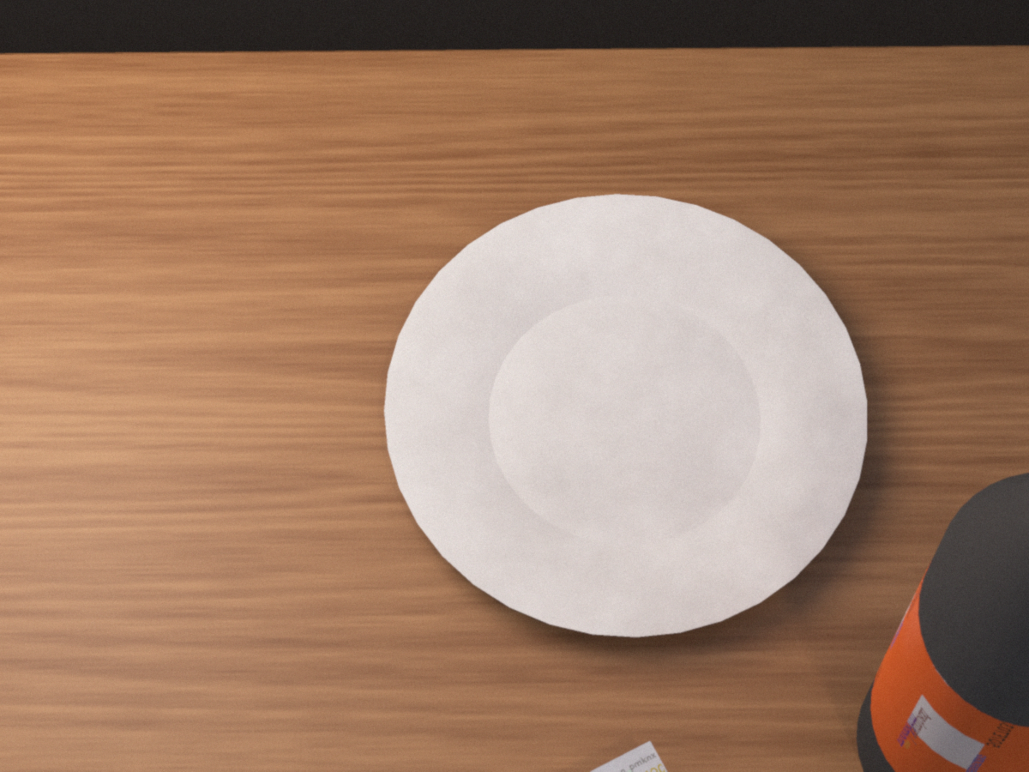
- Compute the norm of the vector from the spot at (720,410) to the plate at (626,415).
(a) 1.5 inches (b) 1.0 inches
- (a)
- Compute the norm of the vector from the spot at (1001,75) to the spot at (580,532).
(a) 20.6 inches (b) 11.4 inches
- (b)
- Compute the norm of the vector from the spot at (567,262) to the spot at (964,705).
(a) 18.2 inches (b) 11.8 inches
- (b)
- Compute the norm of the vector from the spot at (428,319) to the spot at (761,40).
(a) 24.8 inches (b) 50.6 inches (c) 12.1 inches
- (c)
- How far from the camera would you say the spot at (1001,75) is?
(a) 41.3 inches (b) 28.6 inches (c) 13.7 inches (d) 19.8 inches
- (a)
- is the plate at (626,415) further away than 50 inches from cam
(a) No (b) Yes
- (a)
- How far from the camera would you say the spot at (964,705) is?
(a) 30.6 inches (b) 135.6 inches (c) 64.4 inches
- (a)
